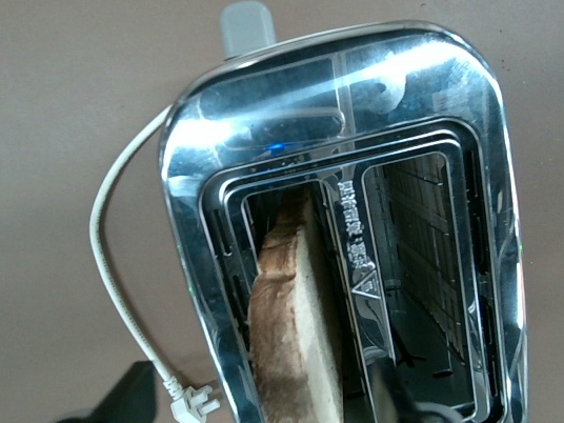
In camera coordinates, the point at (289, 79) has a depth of 15.8 centimetres.
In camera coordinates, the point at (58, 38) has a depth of 32.1 centimetres.
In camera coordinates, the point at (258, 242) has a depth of 18.1 centimetres.
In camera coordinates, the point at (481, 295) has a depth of 18.7 centimetres.
